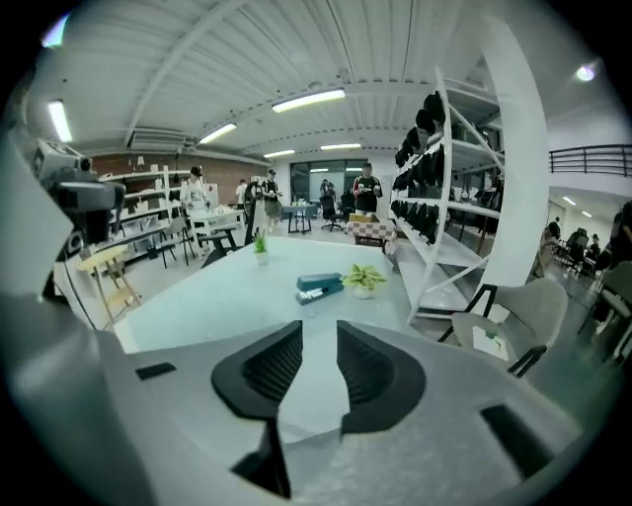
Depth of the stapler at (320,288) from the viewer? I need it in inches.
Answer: 13.7 in.
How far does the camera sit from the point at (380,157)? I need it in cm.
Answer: 464.3 cm.
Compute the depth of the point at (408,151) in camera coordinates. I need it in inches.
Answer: 60.9 in.
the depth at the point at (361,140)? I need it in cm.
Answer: 409.0 cm.
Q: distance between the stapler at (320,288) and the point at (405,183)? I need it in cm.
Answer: 203.7 cm.
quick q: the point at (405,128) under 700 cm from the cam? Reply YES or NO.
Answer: YES.
